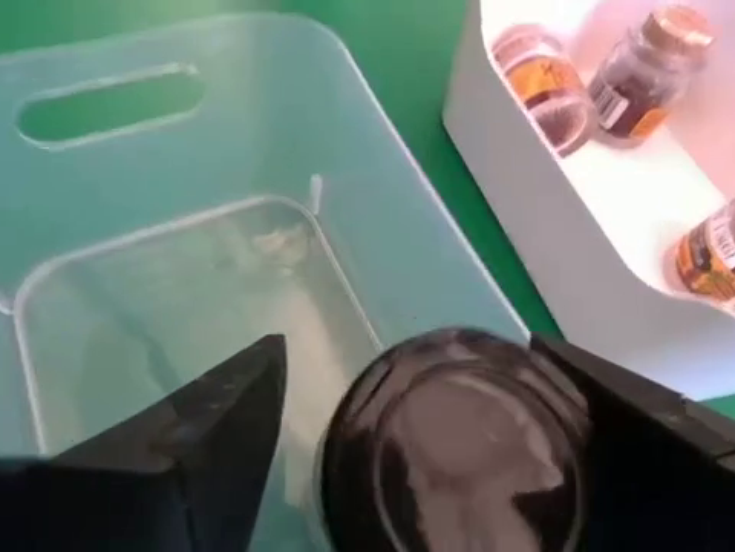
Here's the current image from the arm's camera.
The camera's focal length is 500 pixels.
Say the depth of the surface at [235, 316].
Options: 16.6 inches | 7.6 inches
7.6 inches
Distance of the surface at [336, 331] from the lens?
Options: 16.2 inches | 72.1 inches | 7.7 inches | 34.1 inches
7.7 inches
Depth to the black-lidded jar seen at [457, 445], please.
Options: 2.8 inches | 1.4 inches
2.8 inches
How much is the distance from the surface at [336, 331] to the black-lidded jar seen at [457, 445]?
Options: 2.5 inches | 9.7 inches | 4.9 inches | 1.3 inches
4.9 inches
